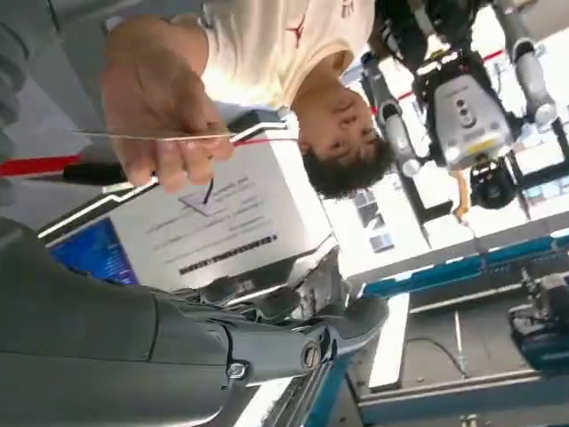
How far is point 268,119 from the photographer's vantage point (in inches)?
198.40

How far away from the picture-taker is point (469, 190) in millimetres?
1793

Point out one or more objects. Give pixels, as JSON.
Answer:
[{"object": "card", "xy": [159, 136]}]

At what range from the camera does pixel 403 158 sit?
1815mm

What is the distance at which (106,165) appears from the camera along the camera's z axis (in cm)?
108.0

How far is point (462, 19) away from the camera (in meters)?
1.719

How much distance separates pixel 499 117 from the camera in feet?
5.393
